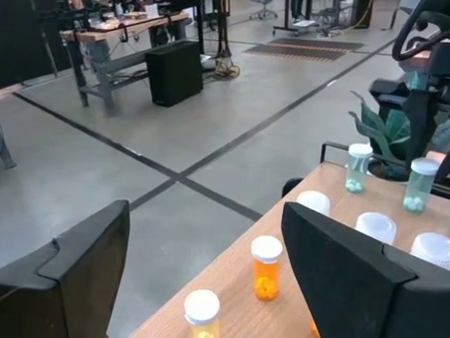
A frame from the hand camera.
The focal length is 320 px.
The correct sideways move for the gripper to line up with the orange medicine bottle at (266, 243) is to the right.
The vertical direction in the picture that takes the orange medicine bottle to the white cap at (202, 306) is down.
